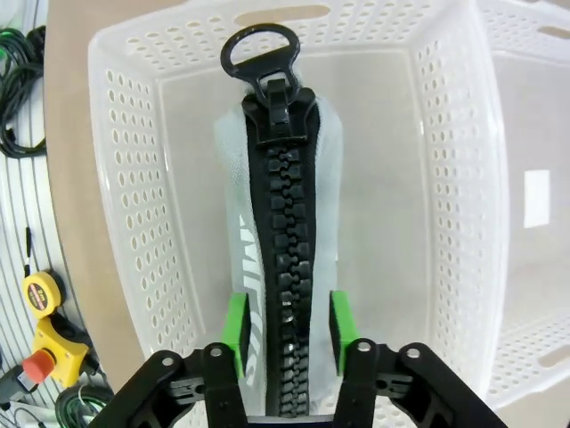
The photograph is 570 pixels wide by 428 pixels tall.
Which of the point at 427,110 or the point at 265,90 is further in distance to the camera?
the point at 427,110

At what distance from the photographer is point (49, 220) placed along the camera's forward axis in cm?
36.2

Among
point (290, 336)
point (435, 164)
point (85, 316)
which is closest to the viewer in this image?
point (290, 336)

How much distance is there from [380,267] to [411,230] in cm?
3.6

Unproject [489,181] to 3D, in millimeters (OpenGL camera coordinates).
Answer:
(119, 22, -163)

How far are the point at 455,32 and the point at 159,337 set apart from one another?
25.9 cm

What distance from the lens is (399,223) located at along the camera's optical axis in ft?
0.76

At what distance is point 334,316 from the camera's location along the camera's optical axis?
0.13 metres

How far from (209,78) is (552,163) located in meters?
0.30

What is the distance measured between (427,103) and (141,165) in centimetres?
19.8

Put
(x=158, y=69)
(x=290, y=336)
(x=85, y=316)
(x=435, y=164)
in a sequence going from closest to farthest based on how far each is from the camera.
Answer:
(x=290, y=336) → (x=158, y=69) → (x=435, y=164) → (x=85, y=316)

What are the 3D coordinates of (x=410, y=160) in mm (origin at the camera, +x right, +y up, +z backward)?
(91, 44, -222)

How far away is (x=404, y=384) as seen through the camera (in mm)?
92

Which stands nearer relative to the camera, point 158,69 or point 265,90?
point 265,90

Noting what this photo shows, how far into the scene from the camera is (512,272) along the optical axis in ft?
0.79

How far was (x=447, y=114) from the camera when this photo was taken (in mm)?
187

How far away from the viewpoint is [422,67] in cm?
19.8

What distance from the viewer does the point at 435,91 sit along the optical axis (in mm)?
193

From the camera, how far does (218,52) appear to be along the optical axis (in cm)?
18.6

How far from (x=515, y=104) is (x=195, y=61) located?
0.841ft

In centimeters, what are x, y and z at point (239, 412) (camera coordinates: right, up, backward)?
(-1.2, -5.1, -7.5)

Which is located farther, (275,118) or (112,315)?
(112,315)

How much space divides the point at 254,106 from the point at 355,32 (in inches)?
3.94
